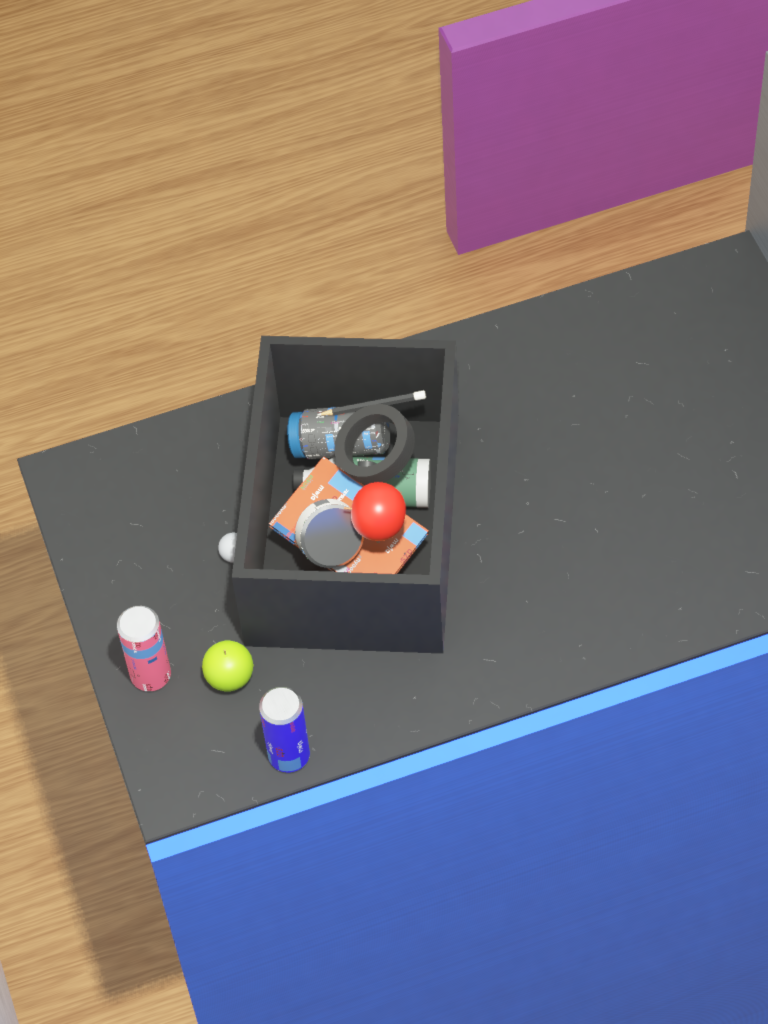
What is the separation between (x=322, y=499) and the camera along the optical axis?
323.8cm

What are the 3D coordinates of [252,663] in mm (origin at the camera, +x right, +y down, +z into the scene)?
(-169, 194, 3167)

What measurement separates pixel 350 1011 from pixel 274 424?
2.747ft

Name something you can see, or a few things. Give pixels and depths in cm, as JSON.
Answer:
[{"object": "can", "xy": [144, 648], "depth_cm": 309.7}]

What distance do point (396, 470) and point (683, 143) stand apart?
1.59 m

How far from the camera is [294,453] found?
3296 mm

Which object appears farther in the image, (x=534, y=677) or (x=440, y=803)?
(x=534, y=677)

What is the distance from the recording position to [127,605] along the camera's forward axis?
3.27 meters

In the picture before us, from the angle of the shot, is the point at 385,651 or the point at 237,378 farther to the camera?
the point at 237,378

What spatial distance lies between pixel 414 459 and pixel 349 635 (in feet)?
0.89

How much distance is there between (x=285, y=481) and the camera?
132.26 inches

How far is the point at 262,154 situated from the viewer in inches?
187.27

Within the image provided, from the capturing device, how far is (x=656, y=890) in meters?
2.95

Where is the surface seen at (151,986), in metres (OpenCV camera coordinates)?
(-0.360, 0.734, 3.822)

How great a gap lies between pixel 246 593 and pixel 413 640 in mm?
231

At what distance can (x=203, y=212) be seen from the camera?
4.68 metres

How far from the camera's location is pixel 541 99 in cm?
432.2

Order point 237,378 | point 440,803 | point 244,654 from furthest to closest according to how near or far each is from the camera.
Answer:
point 237,378, point 244,654, point 440,803
